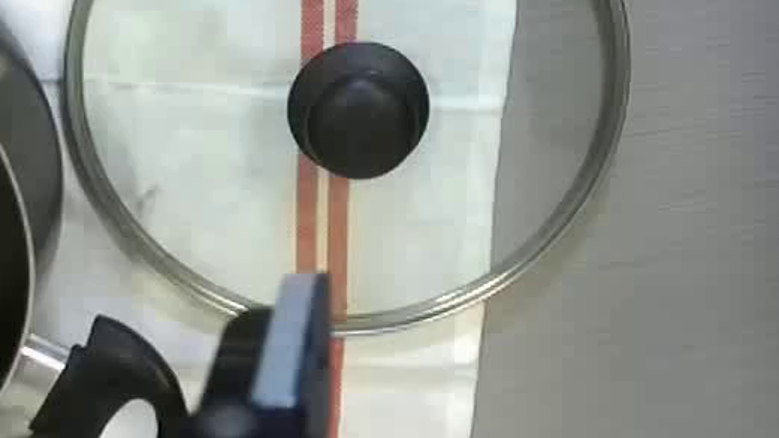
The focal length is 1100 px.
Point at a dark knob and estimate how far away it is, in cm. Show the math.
Pixel: (355, 102)
Edges: (308, 157), (405, 60)
Span in the image = √((405 - 308)² + (157 - 60)²) = 137 px
Physical span ≈ 5.6 cm
Depth = focal length · physical span / span in the image = 1100 · 5.6 / 137 = 45.0 cm
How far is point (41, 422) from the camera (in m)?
0.409
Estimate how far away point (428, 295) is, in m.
0.529
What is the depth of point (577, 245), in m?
0.529
